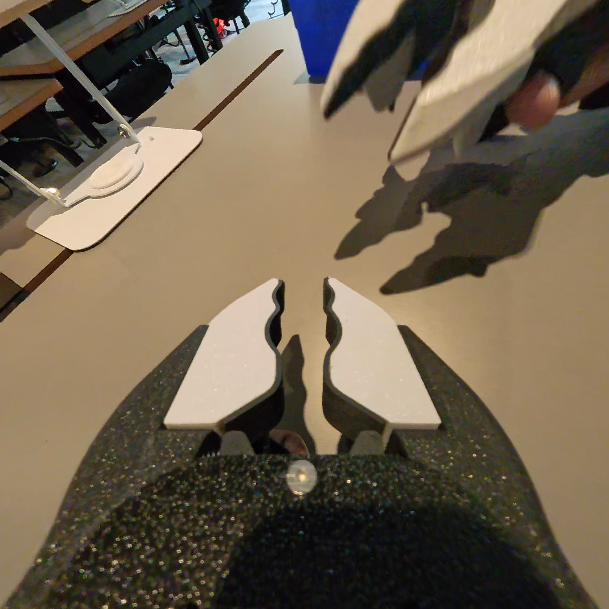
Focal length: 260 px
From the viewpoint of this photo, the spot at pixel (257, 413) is 68 mm away.
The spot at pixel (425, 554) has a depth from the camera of 41 mm.
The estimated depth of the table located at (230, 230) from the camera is 250 mm.
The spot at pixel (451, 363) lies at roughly 150 mm from the camera.
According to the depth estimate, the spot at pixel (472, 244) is 185 mm from the camera.
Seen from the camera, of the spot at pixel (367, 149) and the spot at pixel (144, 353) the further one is the spot at pixel (367, 149).
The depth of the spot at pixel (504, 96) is 105 mm.
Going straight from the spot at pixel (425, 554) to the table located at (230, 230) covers 254 mm.
